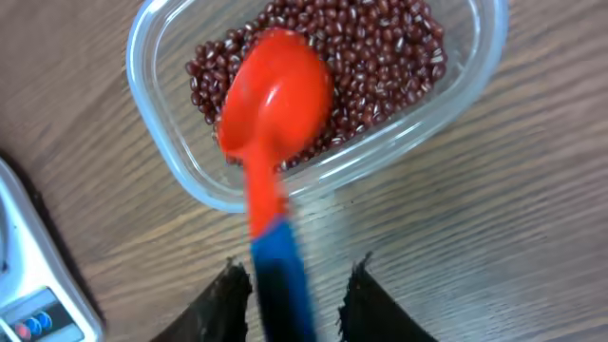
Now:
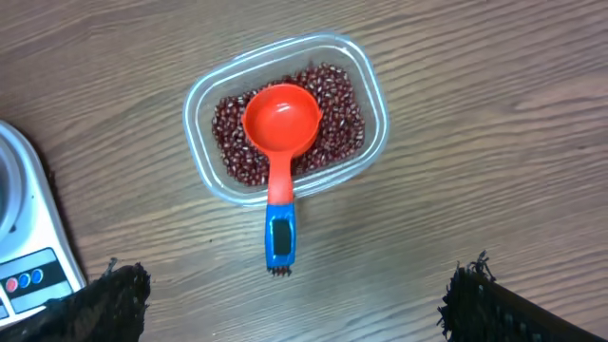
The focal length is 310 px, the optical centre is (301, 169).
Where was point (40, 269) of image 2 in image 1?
[43, 311]
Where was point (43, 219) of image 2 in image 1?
[32, 253]
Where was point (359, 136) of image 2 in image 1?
[436, 58]
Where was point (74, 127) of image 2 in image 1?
[48, 132]
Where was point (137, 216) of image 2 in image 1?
[139, 234]
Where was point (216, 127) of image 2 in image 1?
[197, 93]
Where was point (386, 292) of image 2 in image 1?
[513, 312]
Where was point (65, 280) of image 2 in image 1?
[72, 322]
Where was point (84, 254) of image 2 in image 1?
[92, 286]
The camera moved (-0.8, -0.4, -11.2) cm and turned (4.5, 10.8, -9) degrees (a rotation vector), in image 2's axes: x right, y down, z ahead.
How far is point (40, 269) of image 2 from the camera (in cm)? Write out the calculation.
In image 1: (43, 311)
Lens distortion: small
Without the rotation = (43, 311) rotated by (-4.5, -10.8, 9) degrees = (-120, 318)
Disparity in x = -120 − 40 = -160 px
Pixels from centre = -120 − 301 = -421 px
Depth = (focal length × move right − pixels from centre × move ahead) / disparity = (310 × (-0.8) − (-421) × (-11.2)) / (-160) = (-248 − 4715.2) / (-160) = -4963.2 / (-160) = 31.0 cm
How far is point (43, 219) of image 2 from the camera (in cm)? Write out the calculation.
In image 1: (32, 253)
Lens distortion: small
Without the rotation = (32, 253) rotated by (-4.5, -10.8, 9) degrees = (-116, 242)
Disparity in x = -116 − 43 = -159 px
Pixels from centre = -116 − 301 = -417 px
Depth = (focal length × move right − pixels from centre × move ahead) / disparity = (310 × (-0.8) − (-417) × (-11.2)) / (-159) = (-248 − 4670.4) / (-159) = -4918.4 / (-159) = 30.9 cm
